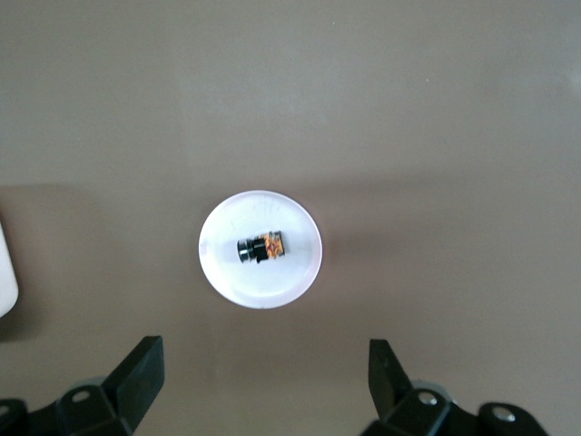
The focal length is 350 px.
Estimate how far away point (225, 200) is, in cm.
51.0
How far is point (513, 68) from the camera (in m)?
0.481
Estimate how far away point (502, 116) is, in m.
0.495
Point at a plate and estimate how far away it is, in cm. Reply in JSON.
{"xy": [270, 283], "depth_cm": 55.5}
